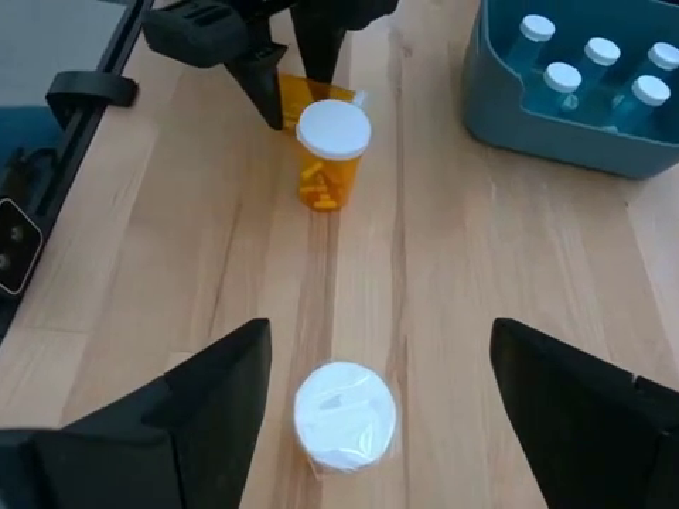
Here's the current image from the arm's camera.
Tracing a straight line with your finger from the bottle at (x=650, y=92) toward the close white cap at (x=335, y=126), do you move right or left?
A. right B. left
B
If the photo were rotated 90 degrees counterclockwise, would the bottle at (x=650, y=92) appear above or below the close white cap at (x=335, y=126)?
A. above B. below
A
